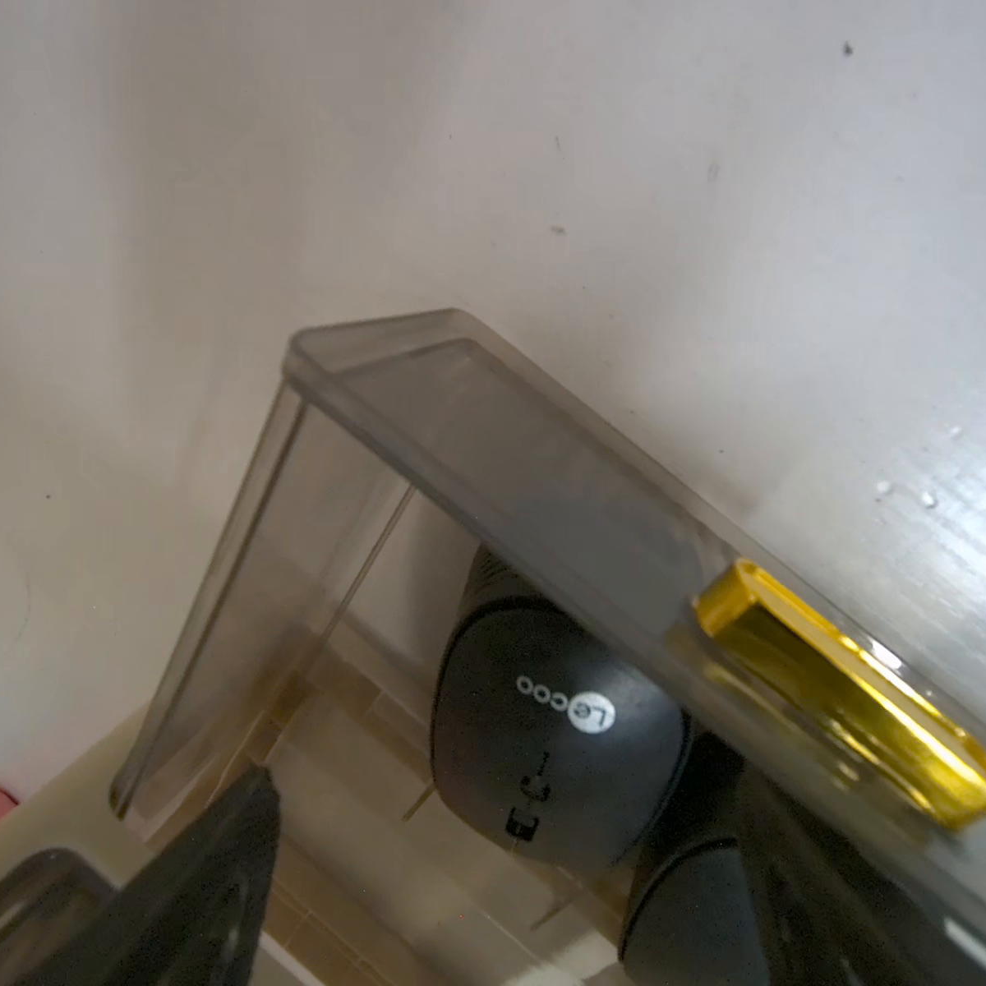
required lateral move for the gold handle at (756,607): right
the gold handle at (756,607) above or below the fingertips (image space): above
